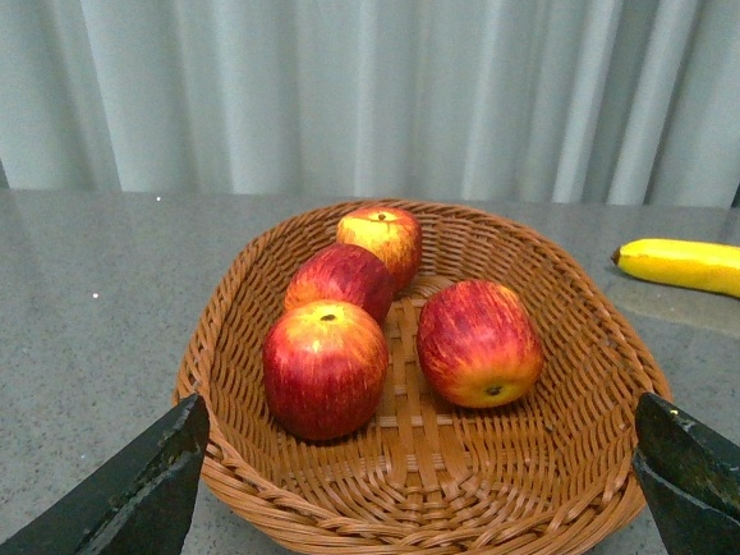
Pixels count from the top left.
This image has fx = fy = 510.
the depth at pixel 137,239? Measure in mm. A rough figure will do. 540 mm
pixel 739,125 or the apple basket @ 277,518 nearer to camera the apple basket @ 277,518
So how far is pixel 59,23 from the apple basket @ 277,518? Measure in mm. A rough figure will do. 689 mm
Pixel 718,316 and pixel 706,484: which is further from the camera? pixel 718,316
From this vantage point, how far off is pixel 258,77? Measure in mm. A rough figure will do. 620 mm
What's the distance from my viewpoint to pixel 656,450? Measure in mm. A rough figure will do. 89 mm
